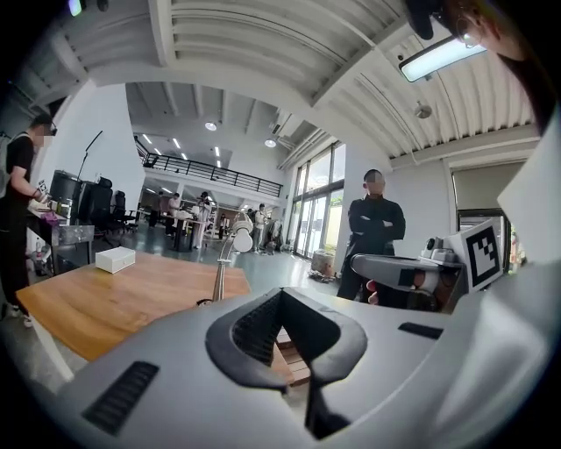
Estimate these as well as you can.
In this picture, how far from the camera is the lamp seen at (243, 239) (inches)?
Roughly 14.0 in.

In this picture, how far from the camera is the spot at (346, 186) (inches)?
Roughly 133.1 in.

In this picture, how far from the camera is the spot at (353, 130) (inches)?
Roughly 67.2 in.

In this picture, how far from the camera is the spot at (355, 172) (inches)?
Roughly 123.3 in.

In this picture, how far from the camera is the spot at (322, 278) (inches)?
Roughly 110.3 in.

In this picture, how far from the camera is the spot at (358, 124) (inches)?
Roughly 64.0 in.

